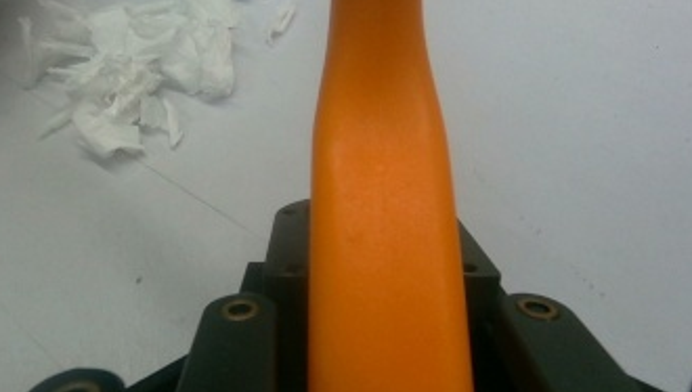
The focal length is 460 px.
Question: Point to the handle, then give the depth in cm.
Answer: (384, 221), 7.4 cm

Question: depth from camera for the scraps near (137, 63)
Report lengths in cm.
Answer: approx. 25.1 cm

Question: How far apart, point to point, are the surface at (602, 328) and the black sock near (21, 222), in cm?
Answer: I can't spot any black sock.

